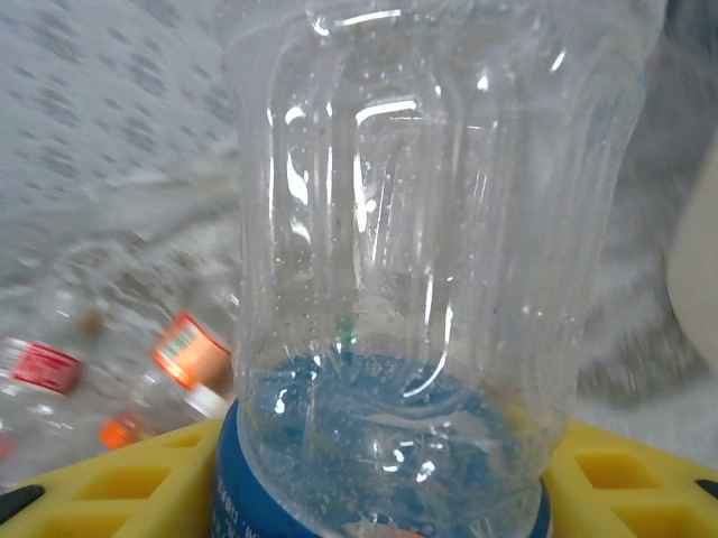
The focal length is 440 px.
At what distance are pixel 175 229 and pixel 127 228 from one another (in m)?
0.07

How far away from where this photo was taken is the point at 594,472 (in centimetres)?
7.1

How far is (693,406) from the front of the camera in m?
0.28

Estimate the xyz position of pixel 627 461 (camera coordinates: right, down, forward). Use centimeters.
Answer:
(4.3, 3.1, 6.9)

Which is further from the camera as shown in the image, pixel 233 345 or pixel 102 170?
pixel 102 170

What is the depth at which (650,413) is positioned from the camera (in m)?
0.28

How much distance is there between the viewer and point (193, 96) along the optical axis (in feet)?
1.74

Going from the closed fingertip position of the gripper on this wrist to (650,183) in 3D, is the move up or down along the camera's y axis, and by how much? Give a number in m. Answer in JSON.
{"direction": "up", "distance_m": 0.110}

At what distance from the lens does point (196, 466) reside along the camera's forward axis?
0.07m

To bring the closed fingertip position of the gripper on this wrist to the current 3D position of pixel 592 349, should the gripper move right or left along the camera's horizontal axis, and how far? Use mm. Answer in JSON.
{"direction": "right", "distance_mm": 166}

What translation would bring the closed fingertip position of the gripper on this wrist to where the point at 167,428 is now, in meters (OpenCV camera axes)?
(-0.137, 0.077, 0.213)

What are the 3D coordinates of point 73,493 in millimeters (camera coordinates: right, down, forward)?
(-41, 32, 62)

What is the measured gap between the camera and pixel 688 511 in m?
0.06

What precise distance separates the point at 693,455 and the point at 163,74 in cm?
59.8

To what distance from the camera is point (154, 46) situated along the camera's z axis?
476 mm

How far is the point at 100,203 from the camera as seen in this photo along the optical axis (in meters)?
0.56

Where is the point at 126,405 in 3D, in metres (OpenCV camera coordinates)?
(-0.208, 0.121, 0.385)

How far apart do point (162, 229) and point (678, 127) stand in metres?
0.53

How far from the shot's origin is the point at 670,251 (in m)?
0.33

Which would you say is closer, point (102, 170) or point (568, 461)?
point (568, 461)

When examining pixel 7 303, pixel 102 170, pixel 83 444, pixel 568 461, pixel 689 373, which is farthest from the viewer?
pixel 102 170

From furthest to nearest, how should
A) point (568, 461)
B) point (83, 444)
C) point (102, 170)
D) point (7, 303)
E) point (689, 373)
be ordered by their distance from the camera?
1. point (102, 170)
2. point (7, 303)
3. point (83, 444)
4. point (689, 373)
5. point (568, 461)

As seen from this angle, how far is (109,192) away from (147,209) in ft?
0.28

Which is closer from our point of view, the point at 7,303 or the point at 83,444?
the point at 83,444

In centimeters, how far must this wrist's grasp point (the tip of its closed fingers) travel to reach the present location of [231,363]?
29.9

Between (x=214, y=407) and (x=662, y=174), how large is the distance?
414 millimetres

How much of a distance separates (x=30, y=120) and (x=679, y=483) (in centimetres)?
66.5
